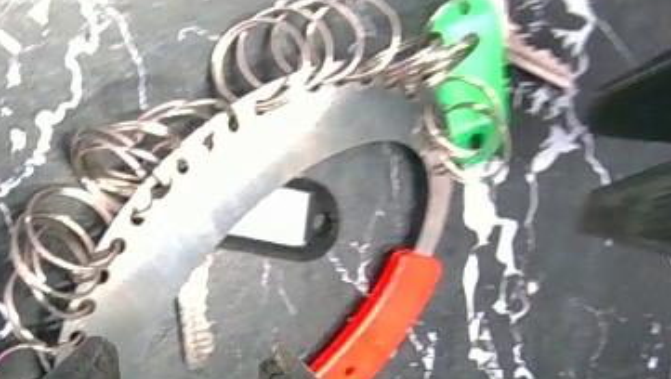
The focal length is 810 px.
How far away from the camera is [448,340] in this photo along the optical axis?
0.840ft

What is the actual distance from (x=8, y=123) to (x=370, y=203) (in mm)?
103

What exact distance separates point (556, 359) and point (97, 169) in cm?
17.5

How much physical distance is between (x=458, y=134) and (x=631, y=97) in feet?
0.156

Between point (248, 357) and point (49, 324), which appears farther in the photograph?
point (248, 357)

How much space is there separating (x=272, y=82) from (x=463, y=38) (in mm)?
57

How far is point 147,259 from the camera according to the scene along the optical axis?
0.188 meters

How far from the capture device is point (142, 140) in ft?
0.631

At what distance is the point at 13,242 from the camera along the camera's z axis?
7.00 inches

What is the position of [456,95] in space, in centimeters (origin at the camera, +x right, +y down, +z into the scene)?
(3.3, -2.6, 23.7)

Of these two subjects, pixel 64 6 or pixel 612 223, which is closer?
pixel 64 6

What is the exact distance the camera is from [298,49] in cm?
21.3

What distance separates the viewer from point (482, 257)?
0.848ft

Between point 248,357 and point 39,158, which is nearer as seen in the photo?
point 39,158

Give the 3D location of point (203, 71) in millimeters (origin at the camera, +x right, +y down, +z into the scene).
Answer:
(-33, -29, 199)

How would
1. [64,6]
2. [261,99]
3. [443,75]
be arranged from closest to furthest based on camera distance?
[64,6] → [261,99] → [443,75]

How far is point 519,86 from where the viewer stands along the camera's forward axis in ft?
0.839

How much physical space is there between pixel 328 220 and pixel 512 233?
0.069m

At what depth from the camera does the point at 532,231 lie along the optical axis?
0.268 metres

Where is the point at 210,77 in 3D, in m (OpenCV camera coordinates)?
(-0.031, -0.028, 0.200)

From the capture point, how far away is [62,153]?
0.597 ft

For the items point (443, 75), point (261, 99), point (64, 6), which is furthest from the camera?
point (443, 75)
